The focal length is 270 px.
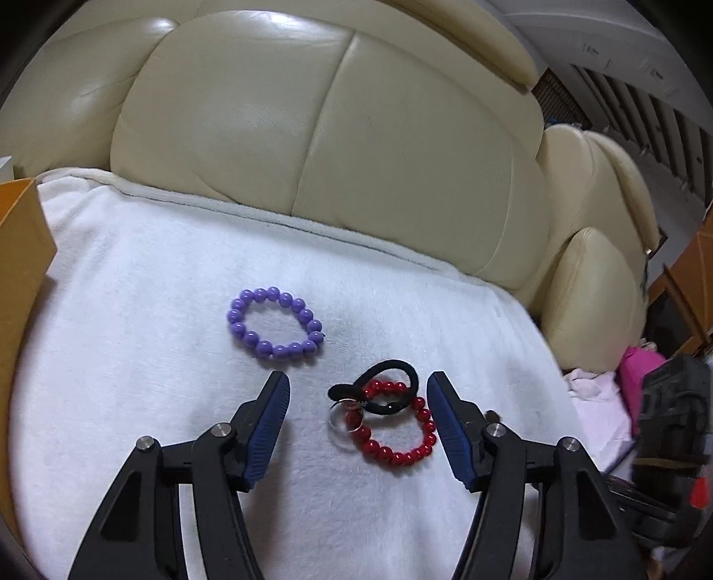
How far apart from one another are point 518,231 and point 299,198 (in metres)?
0.321

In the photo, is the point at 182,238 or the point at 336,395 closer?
the point at 336,395

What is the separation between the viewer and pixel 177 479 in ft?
0.191

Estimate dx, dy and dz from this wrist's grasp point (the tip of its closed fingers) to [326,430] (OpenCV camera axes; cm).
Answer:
(-1.5, 3.1, 0.4)

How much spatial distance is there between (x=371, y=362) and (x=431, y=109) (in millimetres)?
274

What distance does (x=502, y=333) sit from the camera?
289 millimetres

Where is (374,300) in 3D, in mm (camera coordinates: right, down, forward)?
(15, -4, 222)

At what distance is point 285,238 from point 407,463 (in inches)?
7.76

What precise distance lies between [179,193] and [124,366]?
176 mm

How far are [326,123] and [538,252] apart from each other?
432 mm

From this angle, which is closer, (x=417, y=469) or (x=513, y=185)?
(x=417, y=469)

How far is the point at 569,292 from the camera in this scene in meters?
0.399

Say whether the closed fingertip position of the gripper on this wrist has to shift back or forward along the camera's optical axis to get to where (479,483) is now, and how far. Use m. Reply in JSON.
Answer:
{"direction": "back", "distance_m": 0.071}

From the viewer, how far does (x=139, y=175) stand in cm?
18.6

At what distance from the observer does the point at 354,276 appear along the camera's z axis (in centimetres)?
23.3

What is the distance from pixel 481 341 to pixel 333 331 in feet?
0.528

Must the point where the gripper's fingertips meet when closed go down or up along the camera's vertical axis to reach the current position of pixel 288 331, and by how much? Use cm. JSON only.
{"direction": "up", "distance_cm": 1.9}

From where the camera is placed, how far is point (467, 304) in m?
0.290

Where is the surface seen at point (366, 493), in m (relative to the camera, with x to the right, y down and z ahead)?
(0.005, 0.098, 0.119)

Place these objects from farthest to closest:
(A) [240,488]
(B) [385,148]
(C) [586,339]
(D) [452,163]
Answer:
(C) [586,339], (D) [452,163], (B) [385,148], (A) [240,488]

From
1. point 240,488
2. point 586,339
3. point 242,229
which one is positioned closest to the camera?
point 240,488

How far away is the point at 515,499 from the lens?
0.147ft

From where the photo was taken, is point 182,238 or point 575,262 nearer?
point 182,238

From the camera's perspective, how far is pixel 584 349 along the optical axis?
15.13 inches

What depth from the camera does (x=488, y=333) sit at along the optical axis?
0.891ft

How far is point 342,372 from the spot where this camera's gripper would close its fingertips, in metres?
0.035

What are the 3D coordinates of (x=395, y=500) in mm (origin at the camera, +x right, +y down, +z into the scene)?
(22, 107, 123)
